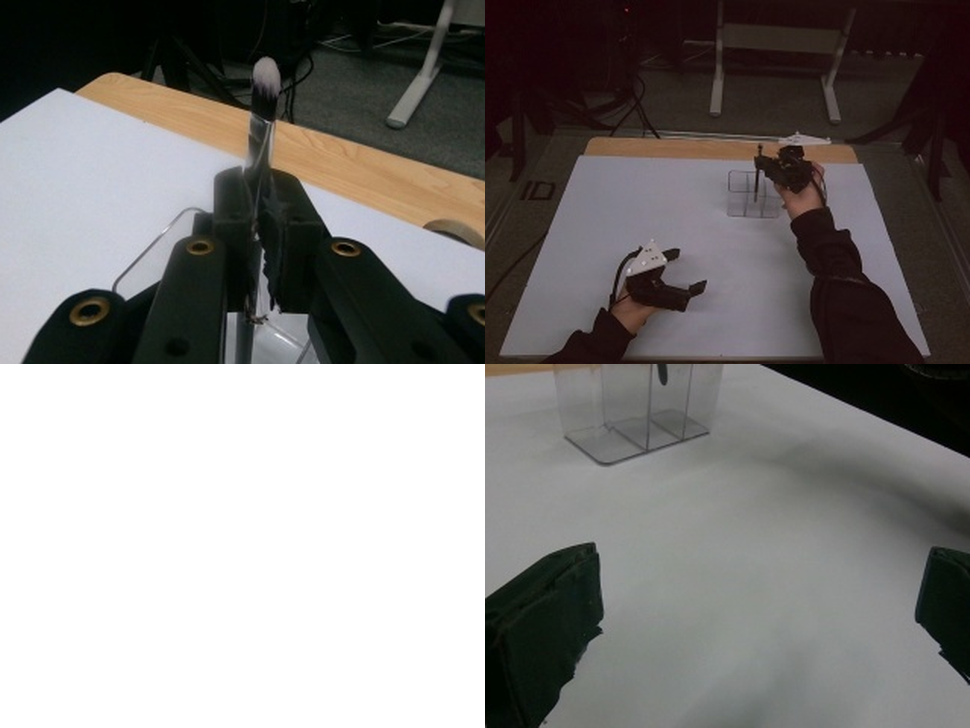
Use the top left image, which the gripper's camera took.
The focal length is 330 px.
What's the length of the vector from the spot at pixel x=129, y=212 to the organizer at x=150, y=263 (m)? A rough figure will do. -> Best guess: 0.06m.
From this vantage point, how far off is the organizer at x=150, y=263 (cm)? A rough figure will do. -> 27cm, roughly.
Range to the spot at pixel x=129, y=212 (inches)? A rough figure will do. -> Around 12in.
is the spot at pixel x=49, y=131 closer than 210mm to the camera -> No
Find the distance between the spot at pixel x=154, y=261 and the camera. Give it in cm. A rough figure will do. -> 27cm, roughly.
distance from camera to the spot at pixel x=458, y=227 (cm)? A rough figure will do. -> 29cm or so.
